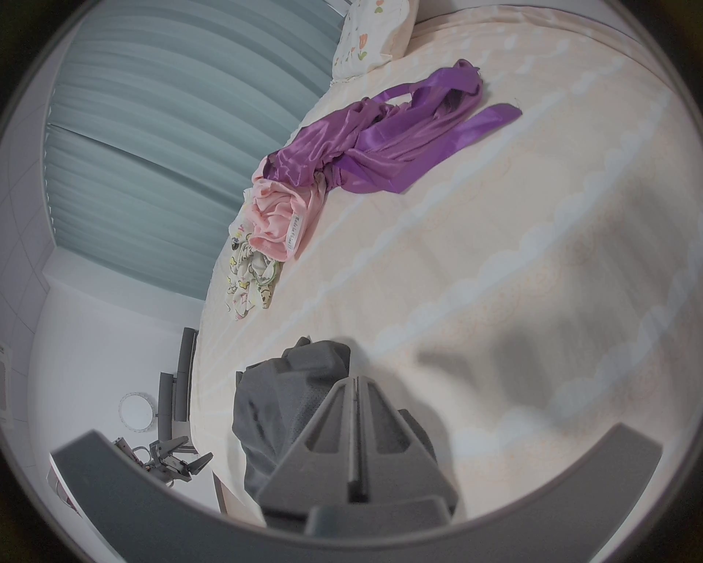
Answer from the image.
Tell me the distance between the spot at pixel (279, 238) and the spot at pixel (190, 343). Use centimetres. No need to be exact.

~278 centimetres

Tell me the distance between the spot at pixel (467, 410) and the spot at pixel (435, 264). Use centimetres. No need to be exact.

~9 centimetres

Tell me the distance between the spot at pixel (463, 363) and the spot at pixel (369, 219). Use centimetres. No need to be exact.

~15 centimetres

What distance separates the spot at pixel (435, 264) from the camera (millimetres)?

~122 millimetres

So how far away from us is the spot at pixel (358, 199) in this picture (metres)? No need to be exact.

~0.21 metres

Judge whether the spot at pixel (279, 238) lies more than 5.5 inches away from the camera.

yep

